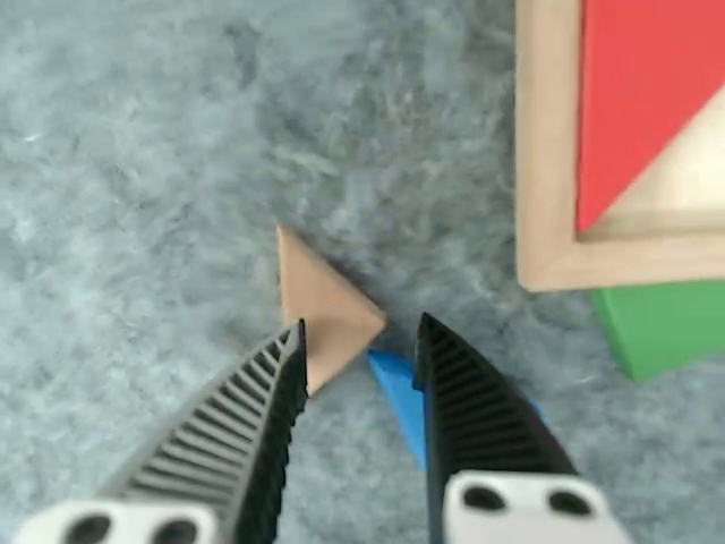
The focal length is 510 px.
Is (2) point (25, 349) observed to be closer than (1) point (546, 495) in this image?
No

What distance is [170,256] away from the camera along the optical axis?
127 millimetres

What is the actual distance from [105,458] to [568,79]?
5.88 inches

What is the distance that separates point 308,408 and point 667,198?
10.3cm

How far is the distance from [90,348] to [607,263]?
128mm

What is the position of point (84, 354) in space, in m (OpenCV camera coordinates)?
(-0.072, 0.021, 0.134)

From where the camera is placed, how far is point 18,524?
147 millimetres

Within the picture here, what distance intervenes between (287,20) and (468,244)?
0.066m

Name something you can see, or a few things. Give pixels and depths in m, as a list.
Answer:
- tan triangle [318, 307]: 0.124 m

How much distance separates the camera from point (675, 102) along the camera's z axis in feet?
0.348

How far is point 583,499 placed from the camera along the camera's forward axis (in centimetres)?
7.4

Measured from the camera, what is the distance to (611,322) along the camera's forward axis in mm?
127

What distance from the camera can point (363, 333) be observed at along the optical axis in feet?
0.411

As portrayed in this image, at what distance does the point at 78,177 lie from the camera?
0.122 metres

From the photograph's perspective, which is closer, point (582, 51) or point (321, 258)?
point (582, 51)

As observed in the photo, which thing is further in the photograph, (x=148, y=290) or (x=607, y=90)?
(x=148, y=290)

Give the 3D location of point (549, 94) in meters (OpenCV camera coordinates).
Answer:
(0.039, -0.037, 0.106)

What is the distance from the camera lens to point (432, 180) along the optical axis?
12.3 cm
